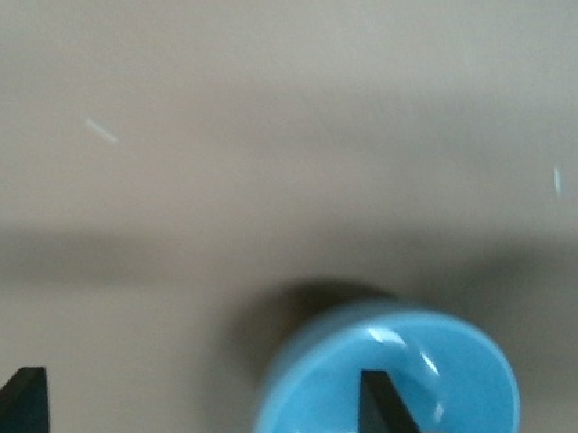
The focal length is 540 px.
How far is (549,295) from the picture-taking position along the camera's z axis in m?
0.321

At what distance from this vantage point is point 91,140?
231mm

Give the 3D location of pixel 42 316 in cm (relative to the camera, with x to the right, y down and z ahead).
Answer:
(-11.9, 4.8, 24.9)

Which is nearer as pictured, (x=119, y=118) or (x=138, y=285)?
(x=119, y=118)

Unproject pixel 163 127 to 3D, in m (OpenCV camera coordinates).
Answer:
(-0.057, -0.040, 0.238)

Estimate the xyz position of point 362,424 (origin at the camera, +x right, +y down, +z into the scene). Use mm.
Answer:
(20, 57, 151)

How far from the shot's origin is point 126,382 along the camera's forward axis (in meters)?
0.271

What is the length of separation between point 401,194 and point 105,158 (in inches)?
5.77

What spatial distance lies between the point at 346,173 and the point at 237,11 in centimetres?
9.3

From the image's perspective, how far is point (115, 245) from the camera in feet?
0.814

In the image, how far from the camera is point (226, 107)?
0.242 m

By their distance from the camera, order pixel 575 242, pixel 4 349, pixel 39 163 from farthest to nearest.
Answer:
1. pixel 575 242
2. pixel 4 349
3. pixel 39 163

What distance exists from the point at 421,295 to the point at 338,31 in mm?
146

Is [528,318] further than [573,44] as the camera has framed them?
Yes

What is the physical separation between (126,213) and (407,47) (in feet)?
0.503

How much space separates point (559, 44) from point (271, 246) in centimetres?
17.5

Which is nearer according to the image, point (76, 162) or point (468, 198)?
point (76, 162)

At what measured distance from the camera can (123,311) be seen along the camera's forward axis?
259 millimetres

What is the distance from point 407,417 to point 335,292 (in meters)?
0.157

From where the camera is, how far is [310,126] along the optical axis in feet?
0.838

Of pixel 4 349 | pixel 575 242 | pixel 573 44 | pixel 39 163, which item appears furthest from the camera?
pixel 575 242

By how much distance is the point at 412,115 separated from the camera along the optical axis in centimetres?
26.7

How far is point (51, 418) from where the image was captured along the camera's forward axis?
26.6 cm
